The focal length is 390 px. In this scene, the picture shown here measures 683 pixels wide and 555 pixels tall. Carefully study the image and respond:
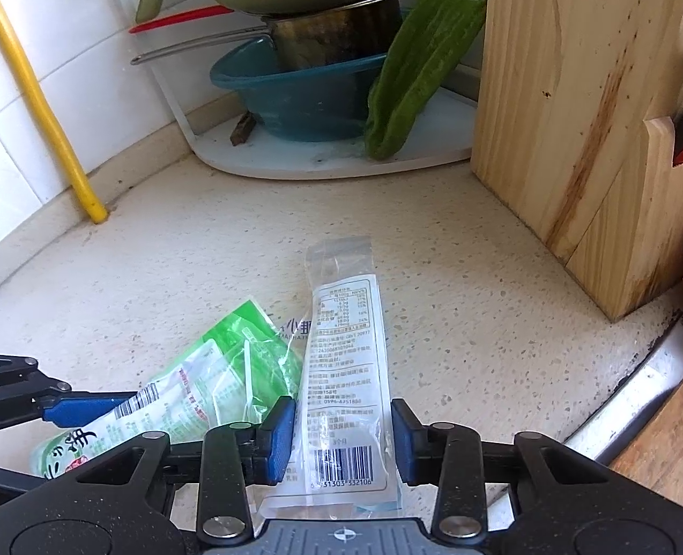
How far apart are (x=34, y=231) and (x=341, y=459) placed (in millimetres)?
441

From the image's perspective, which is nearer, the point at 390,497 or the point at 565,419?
the point at 390,497

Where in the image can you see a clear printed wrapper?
(345, 377)

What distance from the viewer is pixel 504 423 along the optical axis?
159 mm

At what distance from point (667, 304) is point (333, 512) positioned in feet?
0.684

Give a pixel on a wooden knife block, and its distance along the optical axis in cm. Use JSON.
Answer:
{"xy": [580, 115], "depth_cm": 14.8}

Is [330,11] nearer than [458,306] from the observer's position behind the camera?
No

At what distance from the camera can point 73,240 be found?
0.363 meters

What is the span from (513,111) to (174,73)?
327 millimetres

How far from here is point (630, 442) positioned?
126 millimetres

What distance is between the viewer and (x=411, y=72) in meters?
0.227

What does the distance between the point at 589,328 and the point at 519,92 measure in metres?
0.129

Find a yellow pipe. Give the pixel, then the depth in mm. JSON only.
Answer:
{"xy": [36, 95], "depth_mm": 282}

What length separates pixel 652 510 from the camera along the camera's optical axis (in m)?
0.046

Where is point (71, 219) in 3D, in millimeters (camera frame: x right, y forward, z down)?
(-306, 381, -73)

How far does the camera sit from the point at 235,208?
31.4 cm

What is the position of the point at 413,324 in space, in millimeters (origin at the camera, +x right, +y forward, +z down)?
(37, 206, 24)

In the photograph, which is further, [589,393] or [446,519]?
[589,393]

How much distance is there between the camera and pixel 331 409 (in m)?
0.136

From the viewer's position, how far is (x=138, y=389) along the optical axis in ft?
0.704
